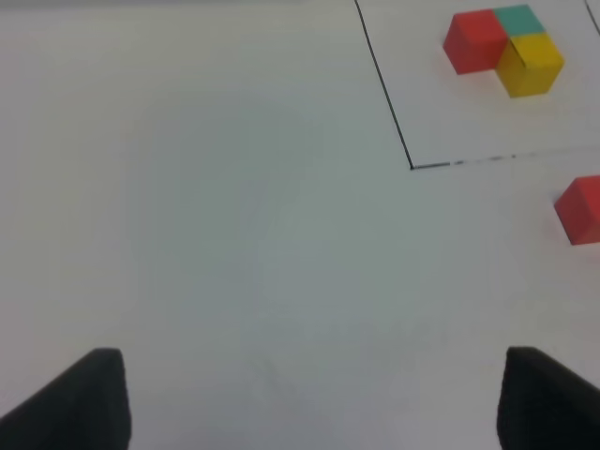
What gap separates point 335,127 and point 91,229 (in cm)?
21.5

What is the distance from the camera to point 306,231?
44.0 centimetres

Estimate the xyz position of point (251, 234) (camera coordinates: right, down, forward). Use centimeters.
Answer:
(-3.6, 1.0, 43.6)

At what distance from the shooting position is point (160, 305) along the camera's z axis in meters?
0.41

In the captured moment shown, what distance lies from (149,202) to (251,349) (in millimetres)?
145

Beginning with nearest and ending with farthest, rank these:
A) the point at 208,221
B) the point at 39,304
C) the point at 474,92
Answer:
the point at 39,304 → the point at 208,221 → the point at 474,92

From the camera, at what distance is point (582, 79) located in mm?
530

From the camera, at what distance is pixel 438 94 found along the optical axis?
515 mm

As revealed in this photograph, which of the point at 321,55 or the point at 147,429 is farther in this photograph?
the point at 321,55

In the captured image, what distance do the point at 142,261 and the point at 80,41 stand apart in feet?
0.79

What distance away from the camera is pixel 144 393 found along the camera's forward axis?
1.228 feet

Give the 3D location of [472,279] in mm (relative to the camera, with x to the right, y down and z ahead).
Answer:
(128, 43, 424)

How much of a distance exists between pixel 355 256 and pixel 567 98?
0.839ft

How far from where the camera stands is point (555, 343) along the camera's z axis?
0.40 metres

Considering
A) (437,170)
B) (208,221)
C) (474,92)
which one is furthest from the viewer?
(474,92)

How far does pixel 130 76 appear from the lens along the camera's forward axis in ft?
1.69

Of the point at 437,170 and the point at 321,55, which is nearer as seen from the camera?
the point at 437,170

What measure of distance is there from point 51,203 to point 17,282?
6.7 centimetres

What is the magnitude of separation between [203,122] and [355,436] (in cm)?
28.0

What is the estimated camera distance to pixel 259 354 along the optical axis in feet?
1.28

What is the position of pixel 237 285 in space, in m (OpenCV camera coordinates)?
(-0.045, 0.046, 0.416)

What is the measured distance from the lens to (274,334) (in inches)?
15.66
